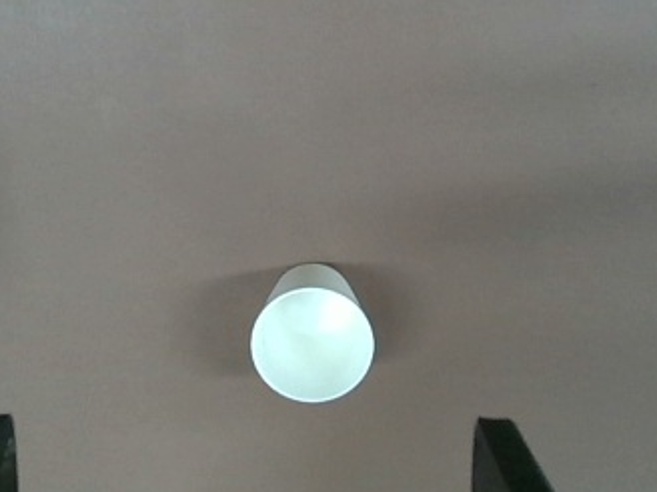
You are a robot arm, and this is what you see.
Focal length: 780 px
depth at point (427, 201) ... 0.557 m
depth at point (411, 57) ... 0.528 m
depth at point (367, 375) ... 0.593 m
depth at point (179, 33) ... 0.514 m
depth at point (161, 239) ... 0.555 m
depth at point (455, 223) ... 0.563 m
